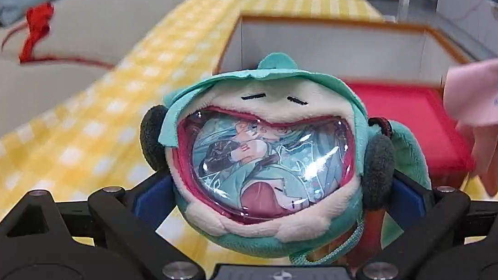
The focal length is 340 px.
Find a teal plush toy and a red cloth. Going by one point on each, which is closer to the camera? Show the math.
Teal plush toy: at (276, 157), depth ≈ 11.4 cm
Red cloth: at (40, 15), depth ≈ 75.0 cm
Compare the depths: 11.4 < 75.0
Closer: teal plush toy
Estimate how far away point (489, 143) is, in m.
0.175
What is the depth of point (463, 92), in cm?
17.2
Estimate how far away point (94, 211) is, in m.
0.077
